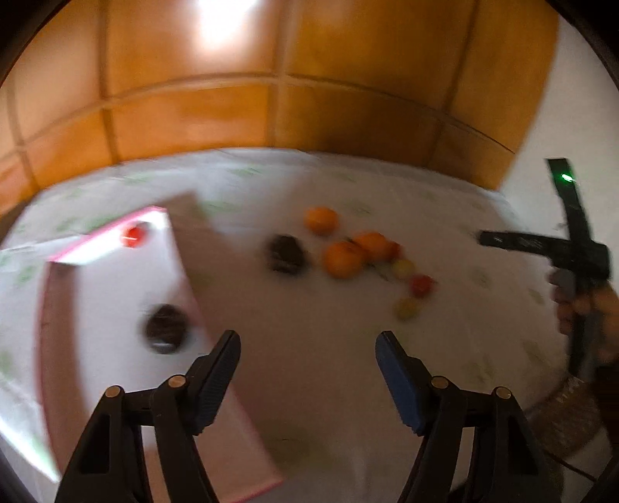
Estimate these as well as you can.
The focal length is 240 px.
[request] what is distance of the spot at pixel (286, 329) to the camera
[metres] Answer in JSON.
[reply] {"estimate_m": 0.202}
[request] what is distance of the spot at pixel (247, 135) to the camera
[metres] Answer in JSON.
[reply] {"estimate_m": 0.416}
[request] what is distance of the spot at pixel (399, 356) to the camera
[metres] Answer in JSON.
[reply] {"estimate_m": 0.089}
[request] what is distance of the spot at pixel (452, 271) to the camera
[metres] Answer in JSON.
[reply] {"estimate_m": 0.292}
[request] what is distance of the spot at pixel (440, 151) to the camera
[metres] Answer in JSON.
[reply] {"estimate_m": 0.481}
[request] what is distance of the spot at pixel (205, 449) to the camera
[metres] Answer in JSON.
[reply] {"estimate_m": 0.123}
